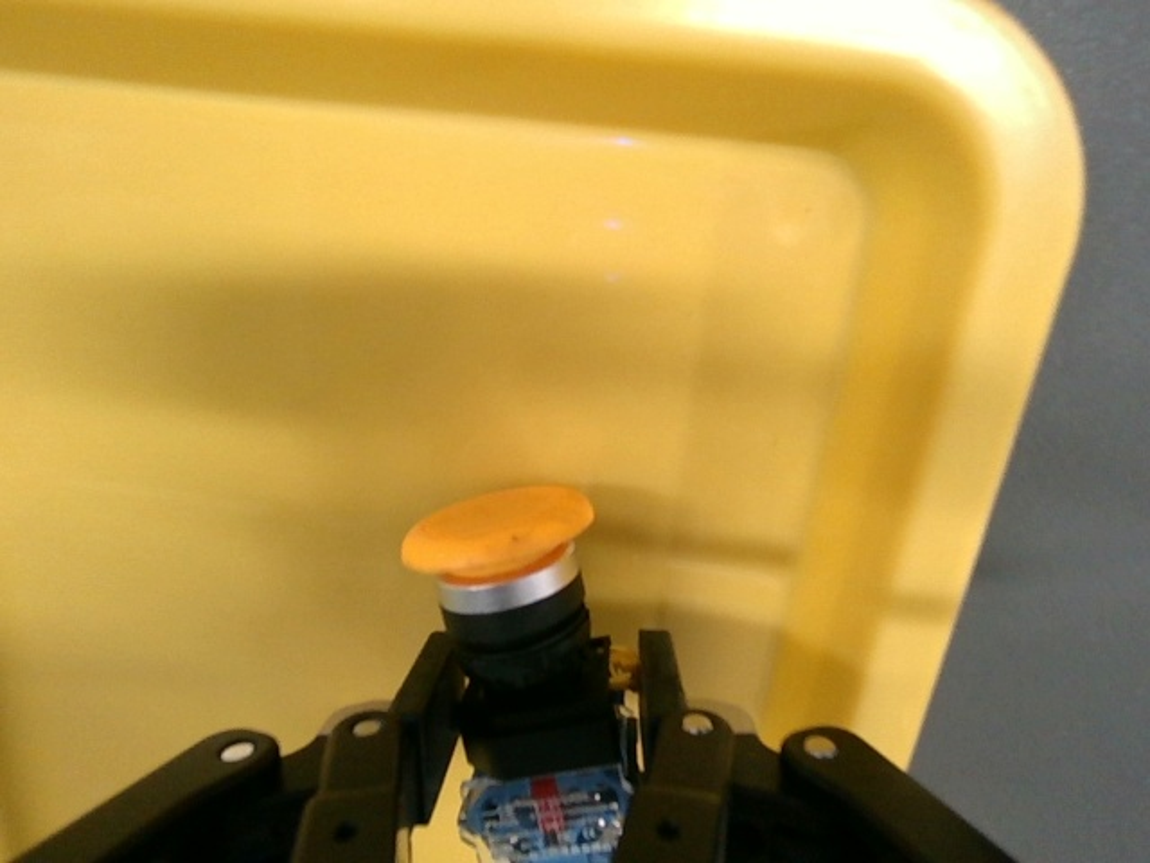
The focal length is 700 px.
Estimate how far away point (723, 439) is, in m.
0.153
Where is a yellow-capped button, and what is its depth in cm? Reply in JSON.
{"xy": [500, 534], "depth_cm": 13.3}
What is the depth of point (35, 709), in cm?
19.2
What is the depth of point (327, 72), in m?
0.128
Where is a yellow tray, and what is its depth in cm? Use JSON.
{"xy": [353, 265], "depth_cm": 14.6}
